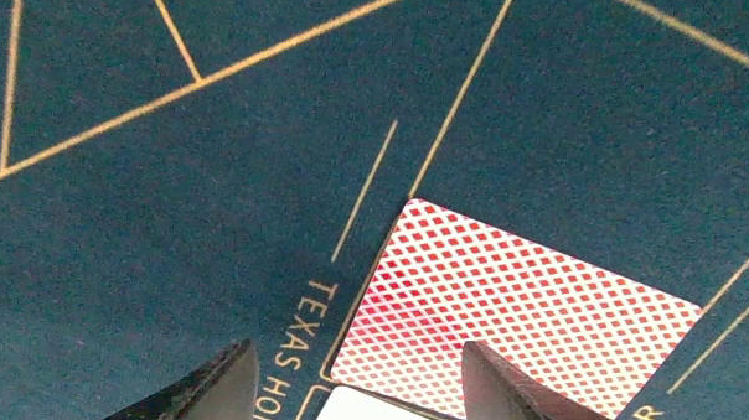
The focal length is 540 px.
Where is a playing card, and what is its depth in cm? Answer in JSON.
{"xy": [469, 283], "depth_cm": 14.6}
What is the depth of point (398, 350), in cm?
15.9
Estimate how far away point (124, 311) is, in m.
0.157
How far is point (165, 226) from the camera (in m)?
0.143
